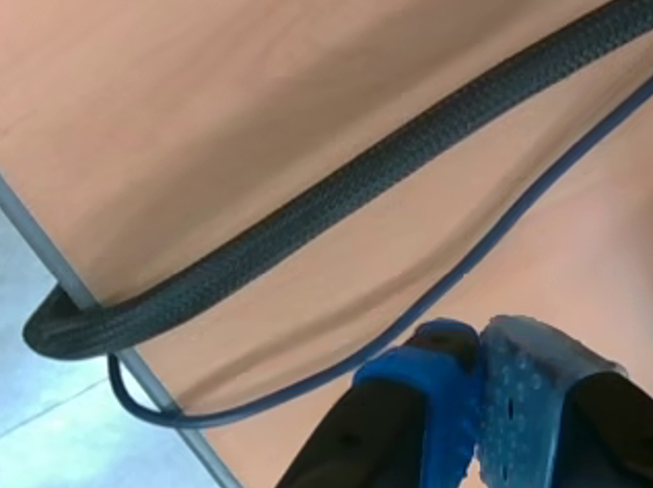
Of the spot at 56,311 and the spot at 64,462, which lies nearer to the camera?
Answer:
The spot at 56,311, by the look of it.
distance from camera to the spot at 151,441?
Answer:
The depth is 1137 millimeters.
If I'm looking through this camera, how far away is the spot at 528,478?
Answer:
Roughly 109 millimeters.
